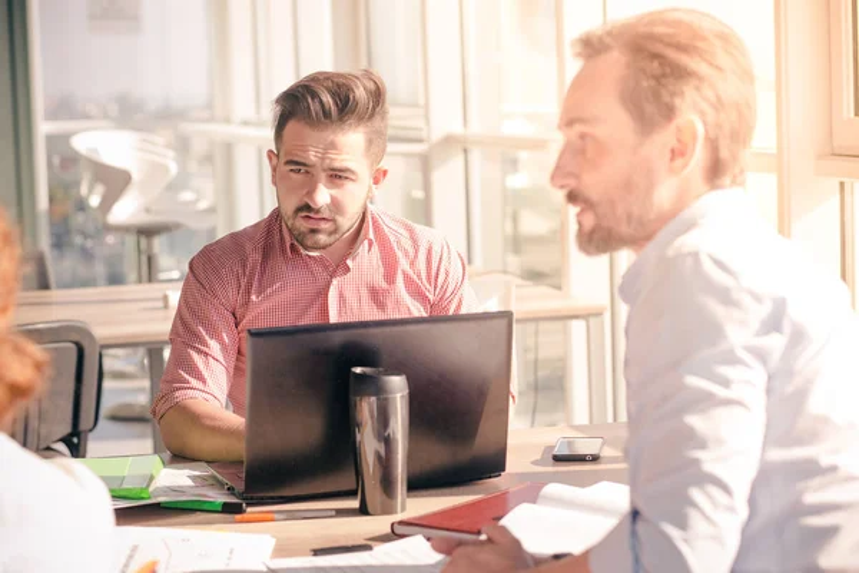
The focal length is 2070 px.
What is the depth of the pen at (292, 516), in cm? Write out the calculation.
Edges: (234, 517), (336, 514)
Real size across the line of sight ≈ 13.3 cm
Size in the image = sqrt((336 - 234)^2 + (517 - 514)^2) = 102 px
Distance = focal length * real size / size in the image = 2070 * 13.3 / 102 = 269.9 cm
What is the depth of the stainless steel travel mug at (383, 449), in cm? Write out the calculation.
Edges: (379, 368), (379, 515)
Real size across the line of sight ≈ 19.1 cm
Size in the image = 515 - 368 = 147 px
Distance = focal length * real size / size in the image = 2070 * 19.1 / 147 = 269.0 cm
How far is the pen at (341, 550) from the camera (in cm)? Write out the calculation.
Edges: (310, 552), (372, 546)
Real size across the line of sight ≈ 7.8 cm
Size in the image = sqrt((372 - 310)^2 + (552 - 546)^2) = 62 px
Distance = focal length * real size / size in the image = 2070 * 7.8 / 62 = 260.4 cm
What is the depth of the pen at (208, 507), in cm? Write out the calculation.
Edges: (159, 503), (246, 508)
Real size across the line of sight ≈ 11.5 cm
Size in the image = sqrt((246 - 159)^2 + (508 - 503)^2) = 87 px
Distance = focal length * real size / size in the image = 2070 * 11.5 / 87 = 273.6 cm
